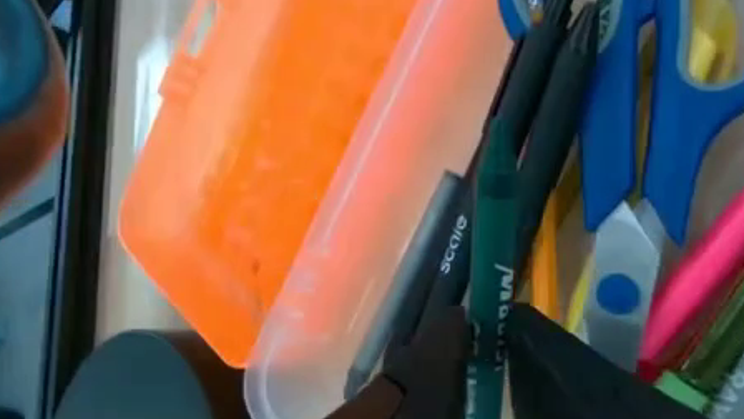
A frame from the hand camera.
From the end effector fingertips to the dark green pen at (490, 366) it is 1.1 cm.
